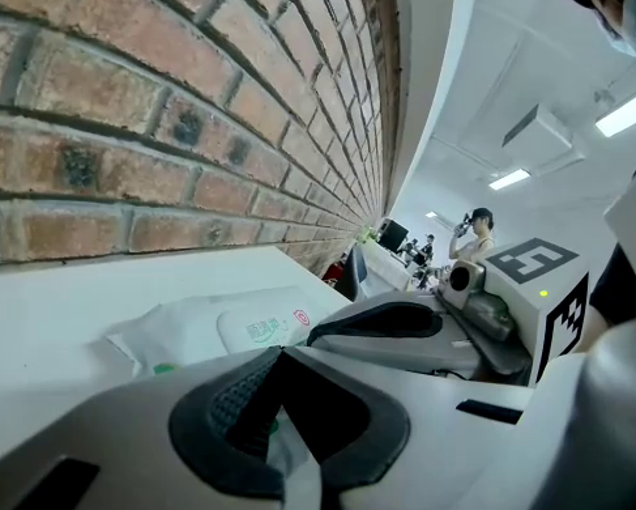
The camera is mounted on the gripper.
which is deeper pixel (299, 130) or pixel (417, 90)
pixel (417, 90)
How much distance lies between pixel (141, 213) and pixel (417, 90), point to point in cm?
89
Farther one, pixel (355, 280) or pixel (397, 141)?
pixel (397, 141)
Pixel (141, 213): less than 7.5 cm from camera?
no
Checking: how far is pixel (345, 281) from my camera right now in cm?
87
